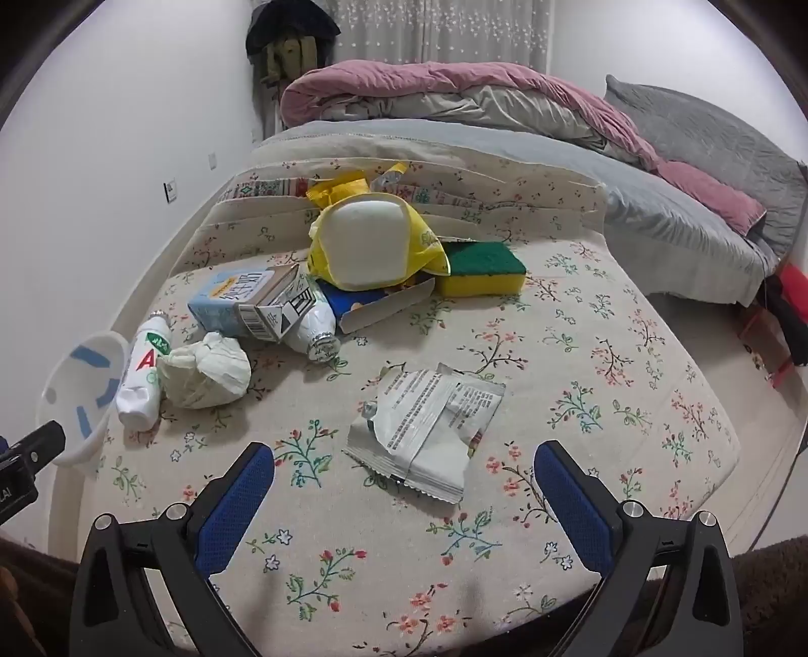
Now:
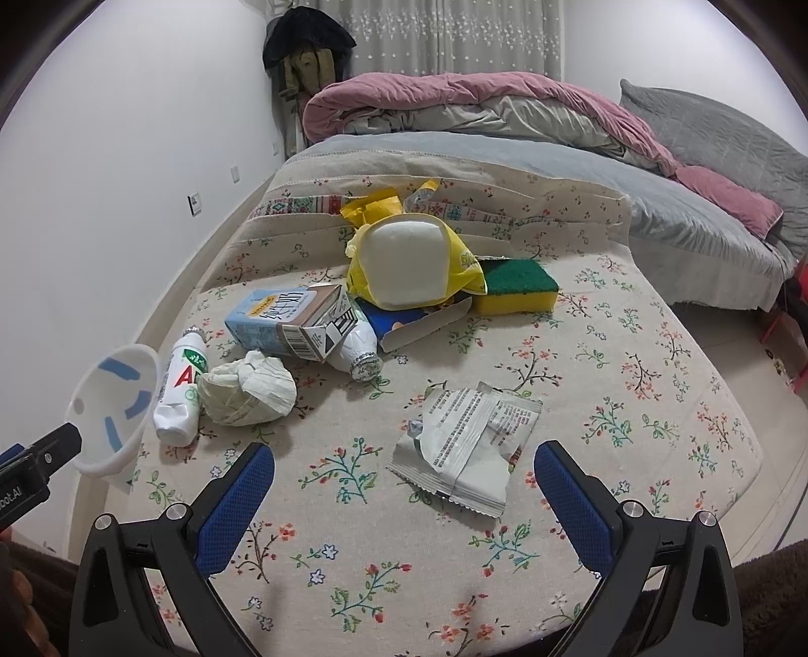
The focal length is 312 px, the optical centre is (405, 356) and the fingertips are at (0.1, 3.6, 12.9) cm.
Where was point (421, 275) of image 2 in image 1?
[381, 255]
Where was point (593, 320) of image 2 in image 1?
[562, 304]
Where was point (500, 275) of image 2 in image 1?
[465, 256]
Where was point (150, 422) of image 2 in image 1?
[114, 407]
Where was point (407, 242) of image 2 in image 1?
[368, 221]
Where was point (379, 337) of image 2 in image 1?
[337, 318]
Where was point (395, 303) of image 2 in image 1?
[355, 284]
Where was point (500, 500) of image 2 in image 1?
[458, 485]
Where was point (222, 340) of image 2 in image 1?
[186, 324]
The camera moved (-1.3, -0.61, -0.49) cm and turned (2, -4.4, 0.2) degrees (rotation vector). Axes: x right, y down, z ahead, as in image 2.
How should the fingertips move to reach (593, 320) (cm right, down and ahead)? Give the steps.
In image 1: (562, 304)
Lens distortion: too large to triangulate
Depth by eye ≈ 28.1 cm
Right of the camera ≈ 19.5 cm
Down from the camera ≈ -3.8 cm
Offset = (right, down, depth) - fingertips = (19.5, -3.8, 28.1) - (0.1, 3.6, 12.9) = (19.4, -7.4, 15.2) cm
Between the fingers? no
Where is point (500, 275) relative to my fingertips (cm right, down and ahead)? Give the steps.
In image 1: (465, 256)
Lens distortion: too large to triangulate
Depth by eye ≈ 27.9 cm
Right of the camera ≈ 9.0 cm
Down from the camera ≈ -7.7 cm
Offset = (right, down, depth) - fingertips = (9.0, -7.7, 27.9) - (0.1, 3.6, 12.9) = (8.9, -11.3, 15.0) cm
Between the fingers? no
